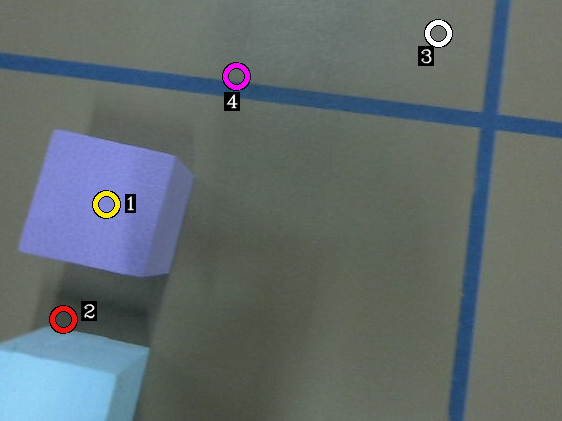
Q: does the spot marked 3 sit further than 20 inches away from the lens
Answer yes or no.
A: No
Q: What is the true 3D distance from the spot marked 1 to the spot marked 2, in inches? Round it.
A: Roughly 4 inches in a straight line.
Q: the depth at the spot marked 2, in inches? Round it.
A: Its depth is about 11 inches.
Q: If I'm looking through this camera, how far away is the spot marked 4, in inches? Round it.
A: I'd estimate 11 inches.
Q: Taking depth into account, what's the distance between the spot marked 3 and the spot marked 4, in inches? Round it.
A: It's about 5 inches.
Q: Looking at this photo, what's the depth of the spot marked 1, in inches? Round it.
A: The camera is 9 inches from the spot marked 1.
